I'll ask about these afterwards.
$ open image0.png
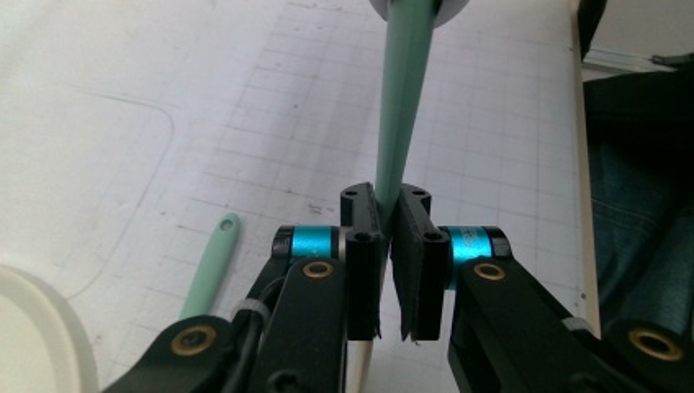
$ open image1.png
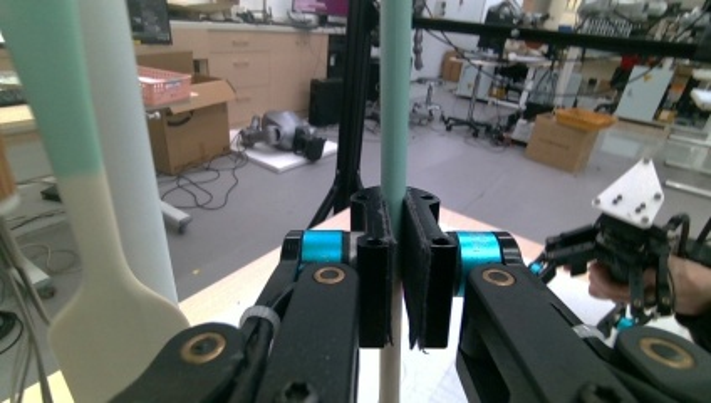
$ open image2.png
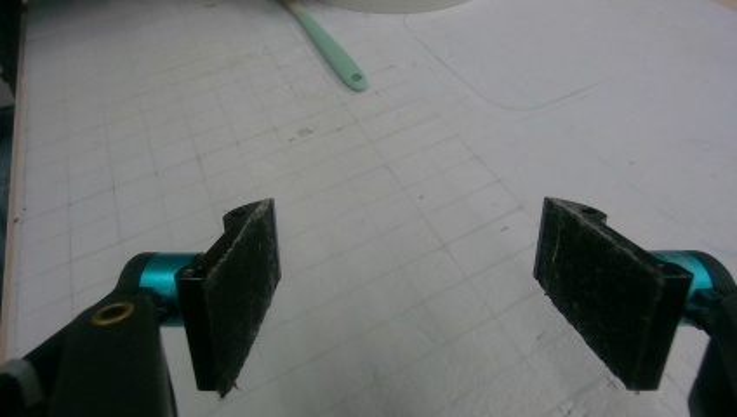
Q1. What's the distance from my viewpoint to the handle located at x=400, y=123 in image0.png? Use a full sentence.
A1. Relative to the camera, the handle located at x=400, y=123 in image0.png sits at a depth of 3.3 inches.

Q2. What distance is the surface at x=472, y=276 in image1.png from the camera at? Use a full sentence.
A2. From the look of it, the surface at x=472, y=276 in image1.png is 2.8 inches from the camera.

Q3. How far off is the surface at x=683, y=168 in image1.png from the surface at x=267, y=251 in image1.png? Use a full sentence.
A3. Going straight from the surface at x=267, y=251 in image1.png to the surface at x=683, y=168 in image1.png covers 149.7 inches.

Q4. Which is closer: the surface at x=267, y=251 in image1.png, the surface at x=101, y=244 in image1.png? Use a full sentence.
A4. Out of the surface at x=267, y=251 in image1.png and the surface at x=101, y=244 in image1.png, closest to the camera is the surface at x=101, y=244 in image1.png.

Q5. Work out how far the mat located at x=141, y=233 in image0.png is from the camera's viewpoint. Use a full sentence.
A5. The range from the camera to the mat located at x=141, y=233 in image0.png is 8.5 inches.

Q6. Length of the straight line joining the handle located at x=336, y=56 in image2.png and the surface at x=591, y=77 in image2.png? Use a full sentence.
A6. Measured in 3D, the distance from the handle located at x=336, y=56 in image2.png to the surface at x=591, y=77 in image2.png is 6.8 inches.

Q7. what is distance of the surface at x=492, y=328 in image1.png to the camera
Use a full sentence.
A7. The image puts the surface at x=492, y=328 in image1.png at a depth of 2.4 inches.

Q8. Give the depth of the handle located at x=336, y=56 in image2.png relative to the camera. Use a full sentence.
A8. Measured from the camera, the handle located at x=336, y=56 in image2.png is 10.5 inches away.

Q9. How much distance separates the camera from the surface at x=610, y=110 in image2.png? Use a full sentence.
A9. The image puts the surface at x=610, y=110 in image2.png at a depth of 9.1 inches.

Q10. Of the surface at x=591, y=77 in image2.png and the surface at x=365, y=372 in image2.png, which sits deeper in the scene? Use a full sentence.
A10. Given the surface at x=591, y=77 in image2.png and the surface at x=365, y=372 in image2.png, the farther one from the lens is the surface at x=591, y=77 in image2.png.

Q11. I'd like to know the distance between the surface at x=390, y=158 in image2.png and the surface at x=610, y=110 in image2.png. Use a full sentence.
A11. From the surface at x=390, y=158 in image2.png to the surface at x=610, y=110 in image2.png it is 5.6 inches.

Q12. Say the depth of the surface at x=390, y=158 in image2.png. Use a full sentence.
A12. From the look of it, the surface at x=390, y=158 in image2.png is 8.4 inches from the camera.

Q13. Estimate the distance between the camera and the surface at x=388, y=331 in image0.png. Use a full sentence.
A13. The surface at x=388, y=331 in image0.png sits 7.5 inches from the camera.

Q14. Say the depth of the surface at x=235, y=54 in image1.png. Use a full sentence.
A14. The camera depth at the surface at x=235, y=54 in image1.png is 105.1 inches.

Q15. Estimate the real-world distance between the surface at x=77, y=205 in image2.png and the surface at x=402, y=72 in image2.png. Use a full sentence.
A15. The straight-line distance between the surface at x=77, y=205 in image2.png and the surface at x=402, y=72 in image2.png is 8.4 inches.

